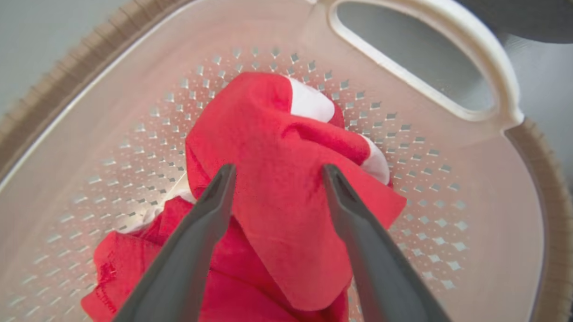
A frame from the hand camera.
Measured from the camera, the farther of the surface at (x=288, y=30) and the surface at (x=63, y=12) is the surface at (x=63, y=12).
From the lens, the surface at (x=45, y=92) is about 84 millimeters away.
Depth comparison of the surface at (x=440, y=139) and the surface at (x=201, y=246): the farther is the surface at (x=440, y=139).
The direct distance between the surface at (x=440, y=139) and the surface at (x=45, y=92) works out to 193 millimeters.
The camera's distance to the surface at (x=459, y=250) comes out to 136 millimeters.
